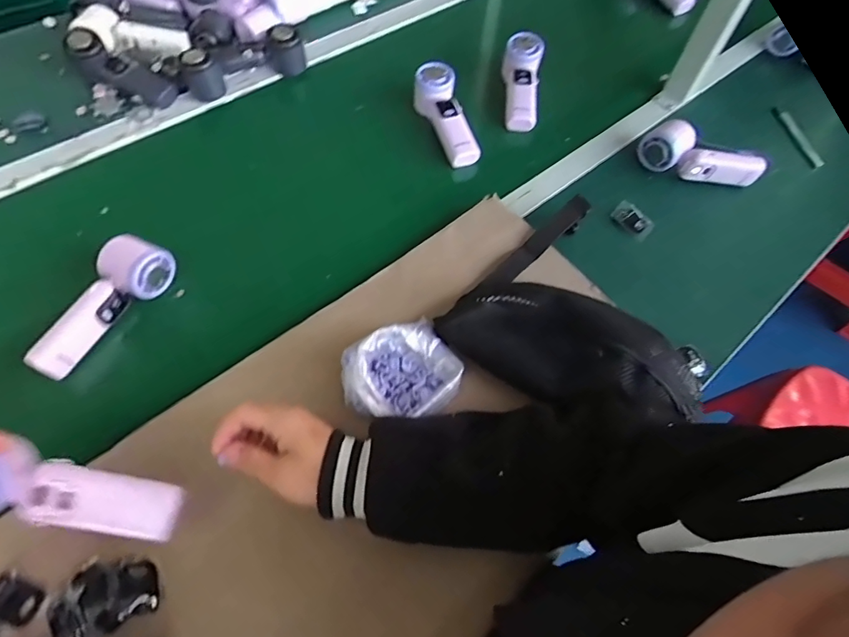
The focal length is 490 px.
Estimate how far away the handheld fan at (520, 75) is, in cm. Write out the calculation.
Opposite edges: (526, 31), (515, 132)
Actual size ~ 16.2 cm
Size in pixels = sqrt((526 - 515)**2 + (132 - 31)**2) = 102 px
Distance from the camera = focal length * actual size / size in pixels = 490 * 16.2 / 102 = 77.8 cm
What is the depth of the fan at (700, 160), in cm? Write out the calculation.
Opposite edges: (641, 138), (765, 172)
Actual size ~ 18.9 cm
Size in pixels = sqrt((765 - 641)**2 + (172 - 138)**2) = 129 px
Distance from the camera = focal length * actual size / size in pixels = 490 * 18.9 / 129 = 71.8 cm
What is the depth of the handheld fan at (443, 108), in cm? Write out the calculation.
Opposite edges: (425, 63), (461, 168)
Actual size ~ 16.6 cm
Size in pixels = sqrt((461 - 425)**2 + (168 - 63)**2) = 111 px
Distance from the camera = focal length * actual size / size in pixels = 490 * 16.6 / 111 = 73.3 cm
